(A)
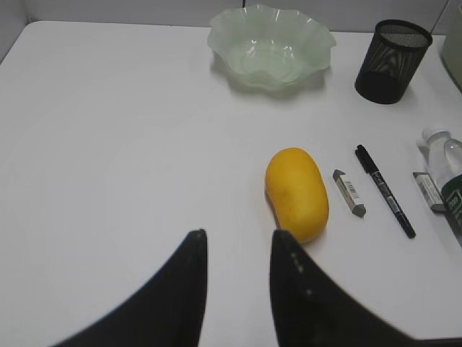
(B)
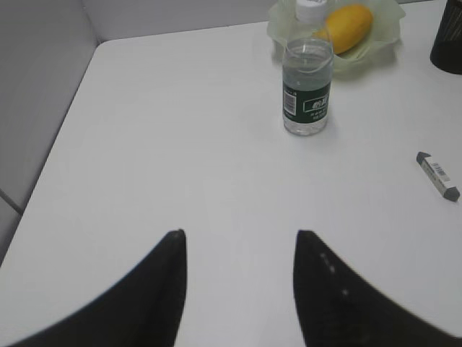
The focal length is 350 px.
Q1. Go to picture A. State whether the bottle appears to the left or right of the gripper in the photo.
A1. right

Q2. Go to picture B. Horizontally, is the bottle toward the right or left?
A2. right

